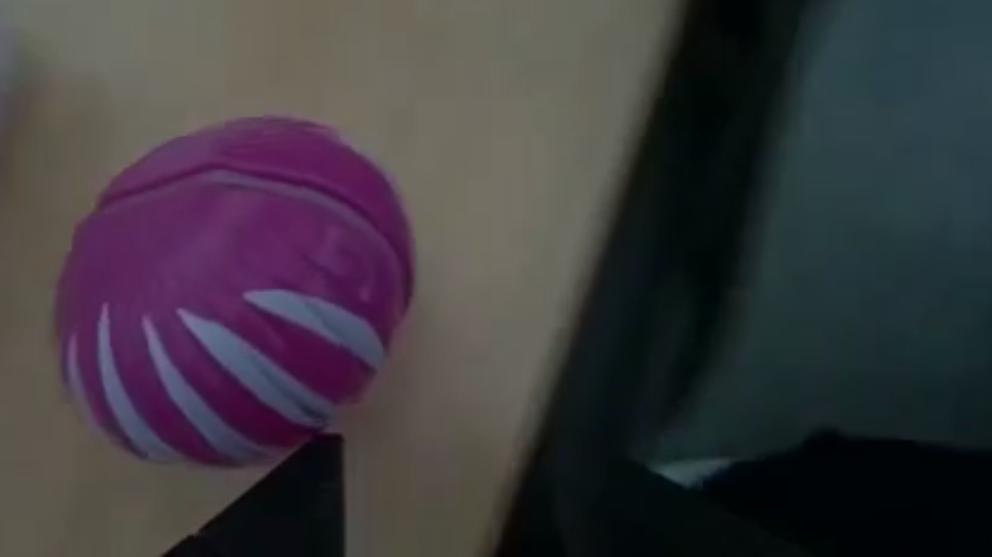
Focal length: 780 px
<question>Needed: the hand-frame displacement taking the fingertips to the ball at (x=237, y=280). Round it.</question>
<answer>left by 3 cm; up by 3 cm; back by 0 cm</answer>
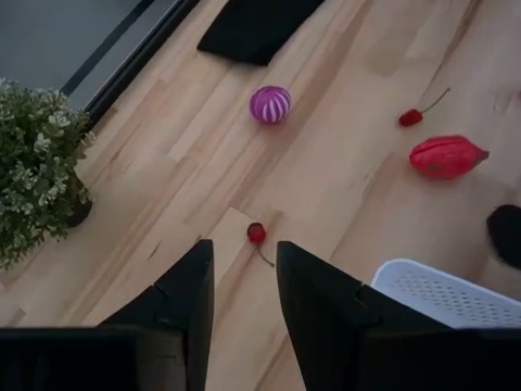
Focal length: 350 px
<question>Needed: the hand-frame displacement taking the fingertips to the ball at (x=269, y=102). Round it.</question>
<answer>right by 6 cm; up by 2 cm; forward by 36 cm</answer>
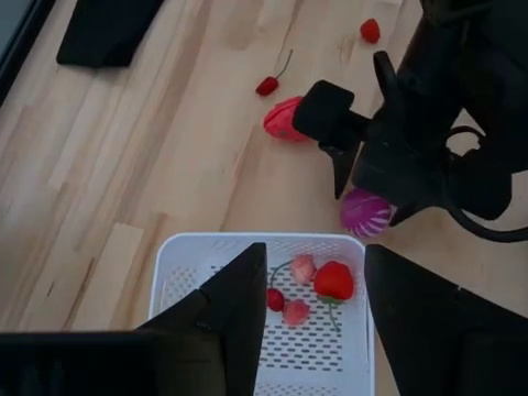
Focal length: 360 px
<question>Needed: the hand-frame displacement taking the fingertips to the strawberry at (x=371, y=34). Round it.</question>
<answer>right by 10 cm; up by 10 cm; forward by 40 cm</answer>
